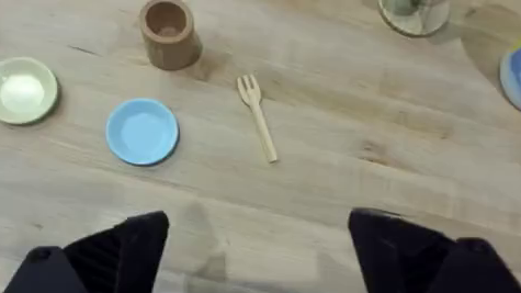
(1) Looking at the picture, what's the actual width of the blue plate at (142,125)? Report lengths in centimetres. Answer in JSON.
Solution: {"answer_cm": 7.8}
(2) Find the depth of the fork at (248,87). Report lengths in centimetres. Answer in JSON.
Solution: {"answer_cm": 48.5}
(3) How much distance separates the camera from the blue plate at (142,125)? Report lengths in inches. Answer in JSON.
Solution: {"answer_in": 18.0}
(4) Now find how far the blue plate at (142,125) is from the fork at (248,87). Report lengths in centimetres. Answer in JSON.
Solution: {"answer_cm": 13.4}
